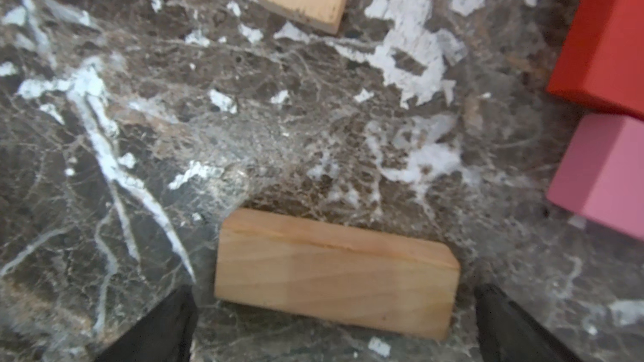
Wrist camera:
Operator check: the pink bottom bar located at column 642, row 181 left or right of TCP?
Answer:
right
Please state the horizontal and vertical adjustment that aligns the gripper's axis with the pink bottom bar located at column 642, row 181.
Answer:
right: 8.7 cm, then up: 4.2 cm
